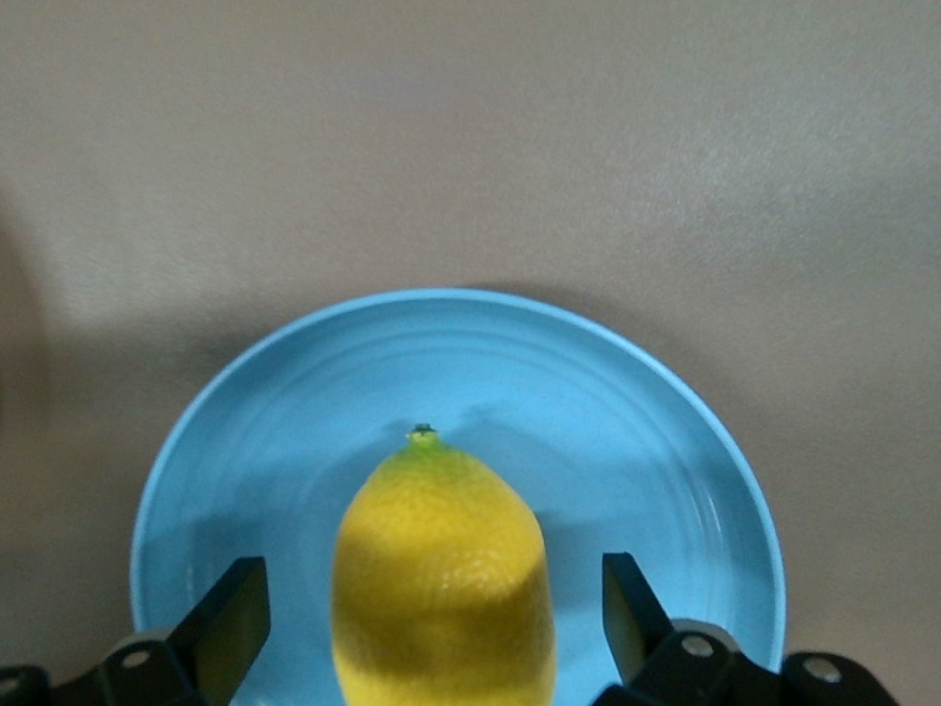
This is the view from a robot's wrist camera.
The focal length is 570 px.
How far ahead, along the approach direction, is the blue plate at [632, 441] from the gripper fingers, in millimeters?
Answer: Roughly 12 millimeters ahead of the tips.
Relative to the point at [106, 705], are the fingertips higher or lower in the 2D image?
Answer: In the 2D image, the fingertips appear higher than the point at [106, 705].
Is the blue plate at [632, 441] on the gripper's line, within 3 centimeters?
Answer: no
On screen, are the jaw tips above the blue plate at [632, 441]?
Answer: No.
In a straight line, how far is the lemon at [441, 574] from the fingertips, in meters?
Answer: I'd put it at 0.032 meters.
